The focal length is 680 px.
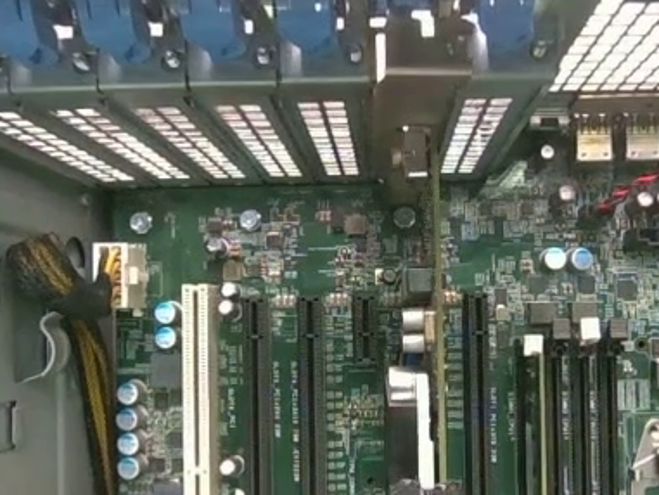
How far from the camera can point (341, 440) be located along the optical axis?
0.255 meters

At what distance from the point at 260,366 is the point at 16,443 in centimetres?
8.6

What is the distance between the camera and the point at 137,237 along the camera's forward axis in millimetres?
273

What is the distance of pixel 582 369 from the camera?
0.245 metres

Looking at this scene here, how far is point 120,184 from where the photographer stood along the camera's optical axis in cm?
26.5

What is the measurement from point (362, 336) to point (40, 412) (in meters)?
0.112

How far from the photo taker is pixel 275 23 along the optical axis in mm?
146

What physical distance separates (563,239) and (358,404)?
10.0cm

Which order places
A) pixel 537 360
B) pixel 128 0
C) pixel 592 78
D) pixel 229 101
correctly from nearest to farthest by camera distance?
pixel 128 0 < pixel 229 101 < pixel 592 78 < pixel 537 360

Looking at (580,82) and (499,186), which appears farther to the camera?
(499,186)

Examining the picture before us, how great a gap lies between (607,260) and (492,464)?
0.090 meters

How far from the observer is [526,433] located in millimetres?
243

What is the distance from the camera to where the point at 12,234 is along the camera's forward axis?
216 millimetres

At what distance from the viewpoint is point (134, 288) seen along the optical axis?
0.255m

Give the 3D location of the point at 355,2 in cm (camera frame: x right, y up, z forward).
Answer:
(0.6, 5.4, 15.4)

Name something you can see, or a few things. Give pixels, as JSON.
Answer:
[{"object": "gpu", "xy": [433, 307]}]

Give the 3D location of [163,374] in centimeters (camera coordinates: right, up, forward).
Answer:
(-6.2, -4.8, 26.0)

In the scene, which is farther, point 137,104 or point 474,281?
point 474,281
